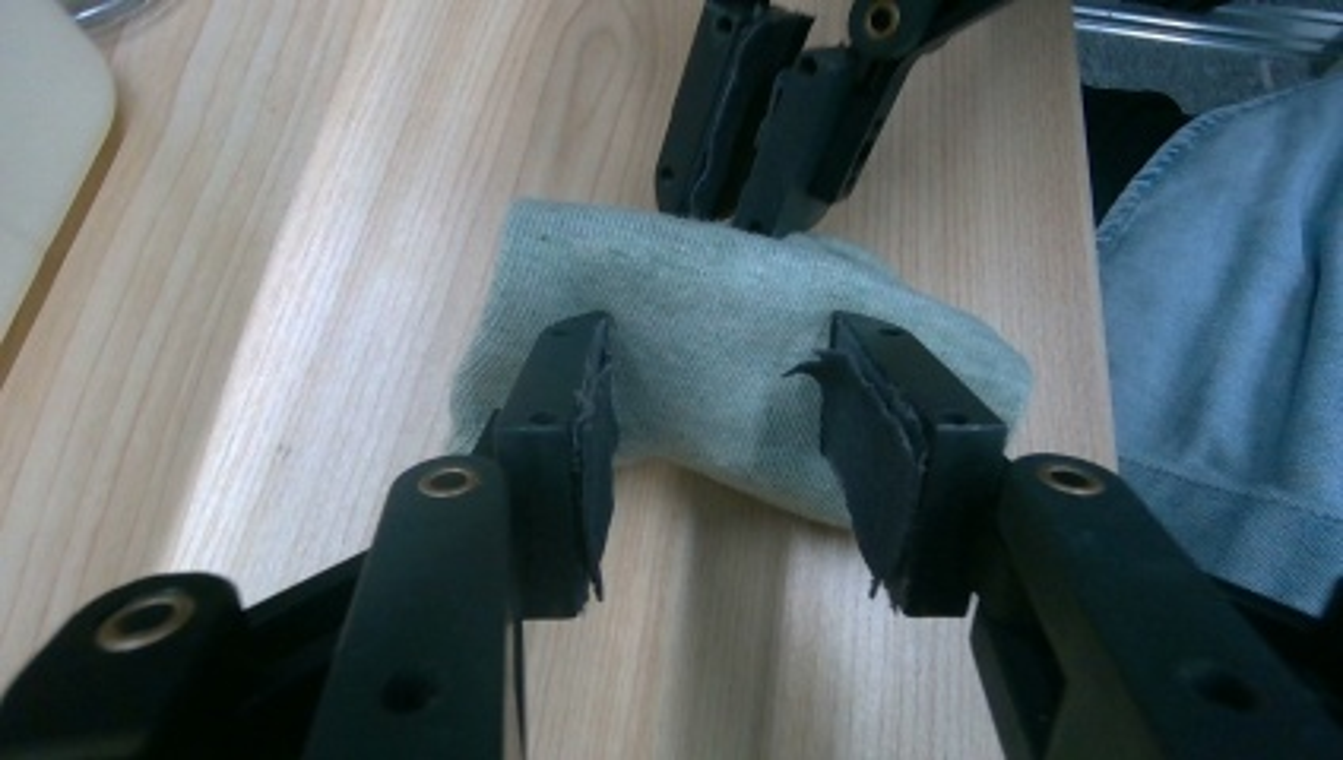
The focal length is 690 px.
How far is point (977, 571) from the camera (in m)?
0.074
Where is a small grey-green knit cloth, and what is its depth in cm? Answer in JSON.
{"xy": [720, 296], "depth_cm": 9.3}
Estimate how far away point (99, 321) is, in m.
0.140
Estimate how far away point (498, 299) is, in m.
0.095
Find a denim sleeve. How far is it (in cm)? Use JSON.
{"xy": [1217, 239], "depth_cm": 19.9}
